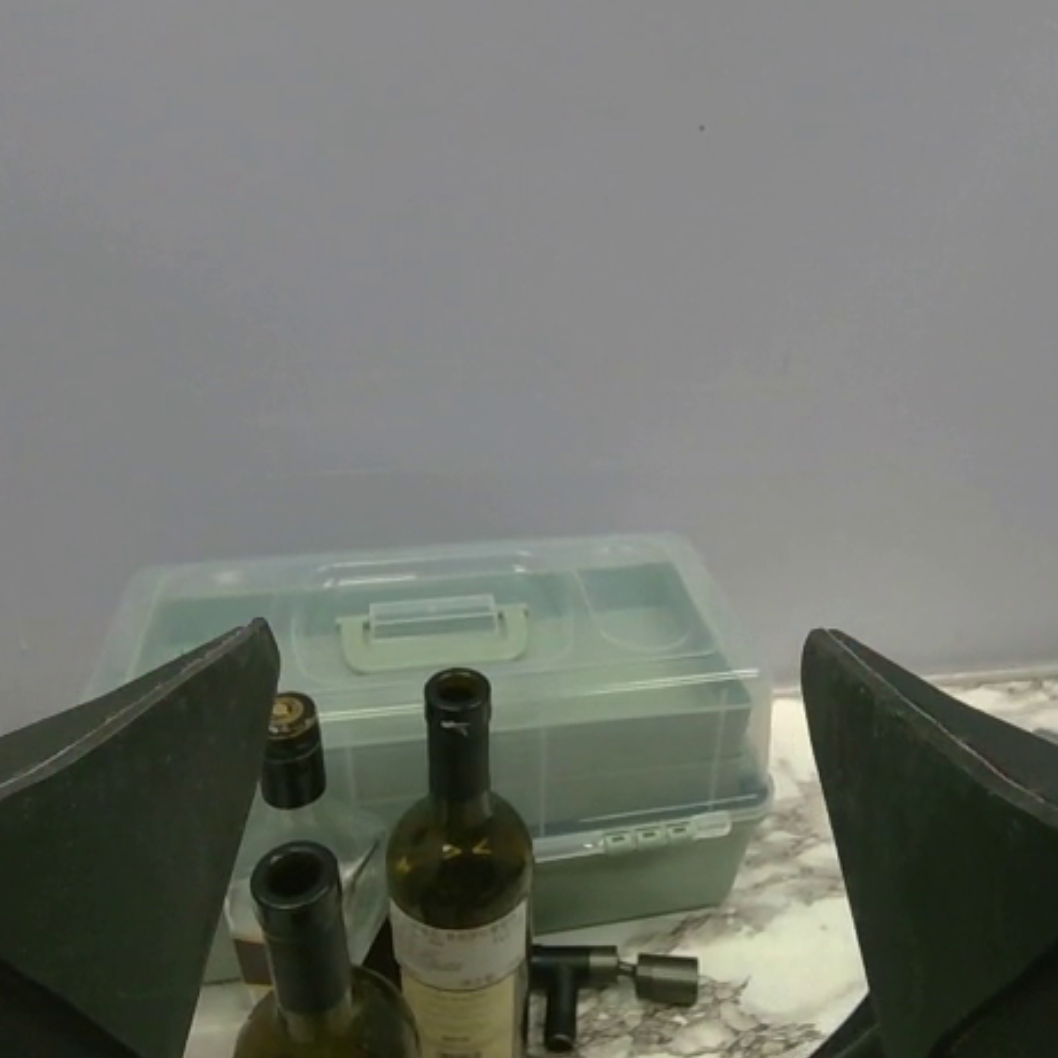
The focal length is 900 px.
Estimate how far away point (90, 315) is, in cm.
60.7
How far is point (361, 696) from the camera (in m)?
0.51
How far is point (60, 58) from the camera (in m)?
0.53
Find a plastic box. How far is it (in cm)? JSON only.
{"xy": [629, 726], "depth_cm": 53.2}
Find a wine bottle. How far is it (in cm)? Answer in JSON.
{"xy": [462, 845], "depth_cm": 41.9}
